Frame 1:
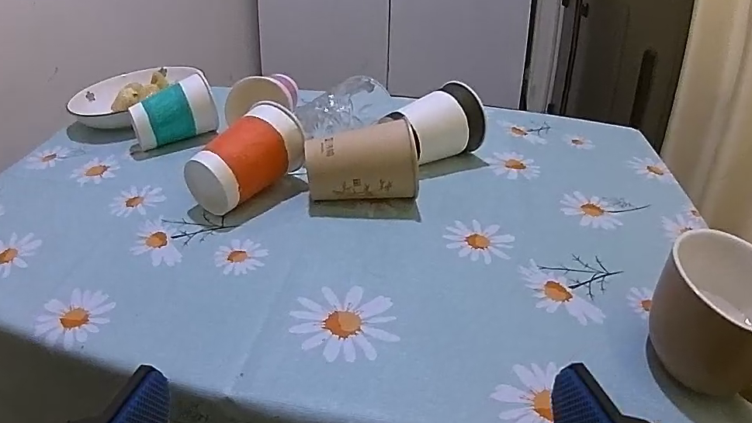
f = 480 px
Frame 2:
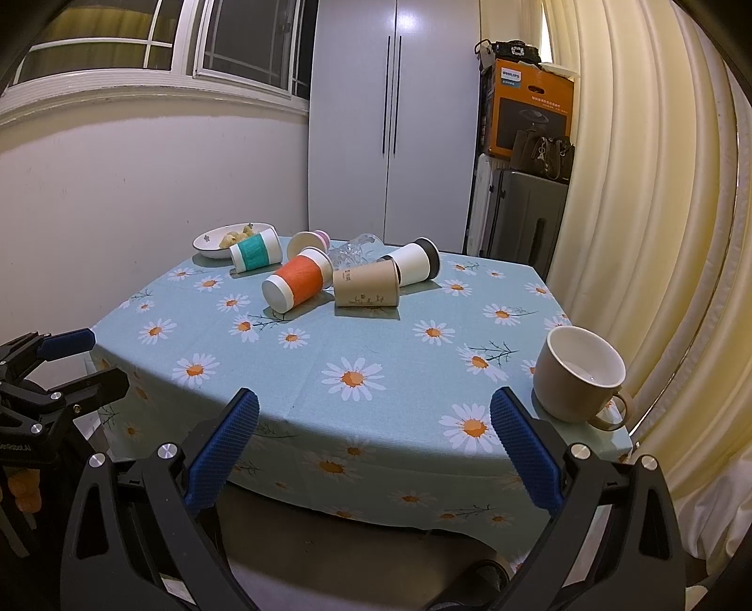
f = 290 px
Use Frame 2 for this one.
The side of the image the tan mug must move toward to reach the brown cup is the left.
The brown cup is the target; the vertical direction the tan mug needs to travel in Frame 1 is up.
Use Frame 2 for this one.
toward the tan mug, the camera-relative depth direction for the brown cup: closer
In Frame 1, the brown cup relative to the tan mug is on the left.
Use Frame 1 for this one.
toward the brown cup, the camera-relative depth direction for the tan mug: farther
